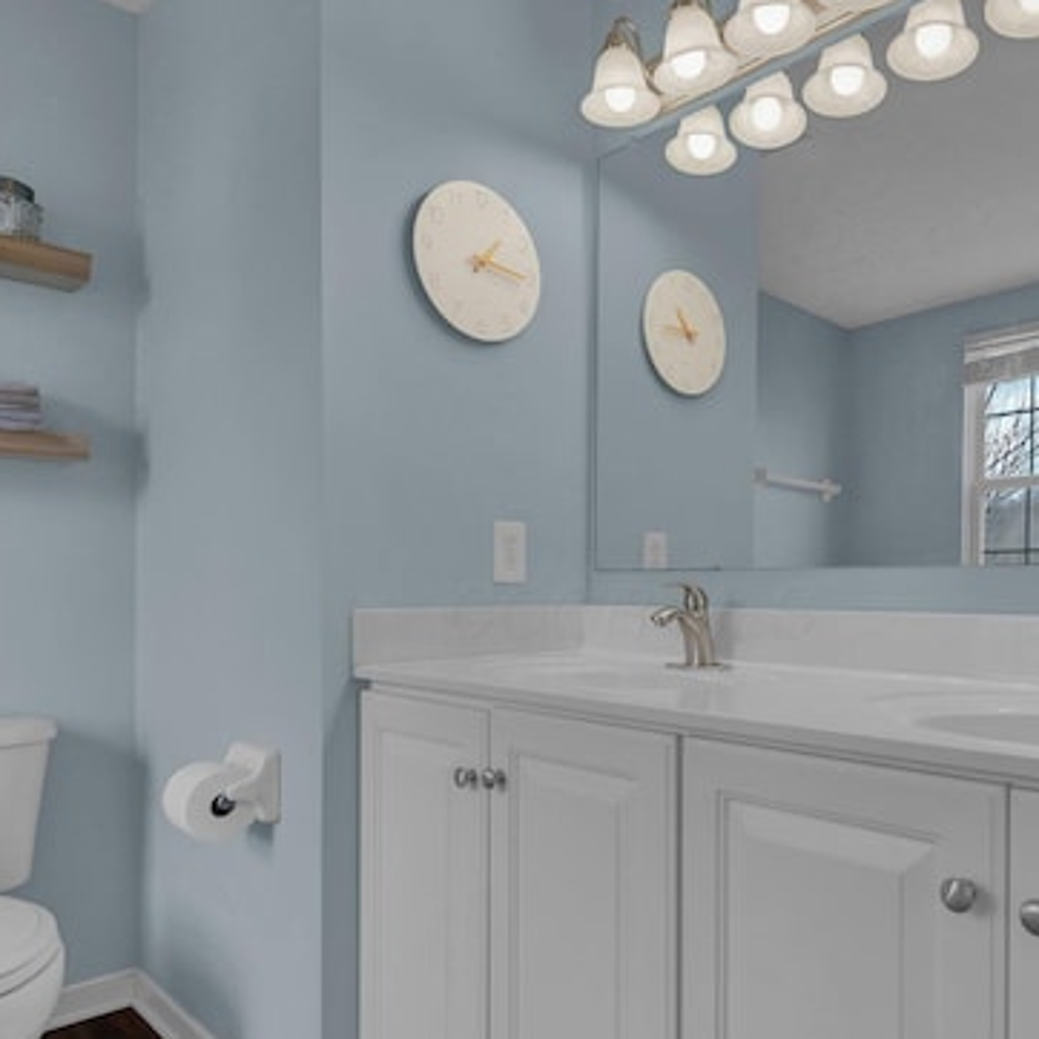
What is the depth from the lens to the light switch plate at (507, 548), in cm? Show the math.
Edge pixels: (509, 520), (509, 584)
Actual size across the line of sight ≈ 12.6 cm
Apparent size = 584 - 520 = 64 px
Focal length ≈ 900 px
Distance = focal length × actual size / apparent size = 900 × 12.6 / 64 = 177.2 cm
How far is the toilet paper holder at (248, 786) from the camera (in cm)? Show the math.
Edge pixels: (252, 743), (252, 823)
Actual size across the line of sight ≈ 14.2 cm
Apparent size = 823 - 743 = 80 px
Distance = focal length × actual size / apparent size = 900 × 14.2 / 80 = 159.8 cm
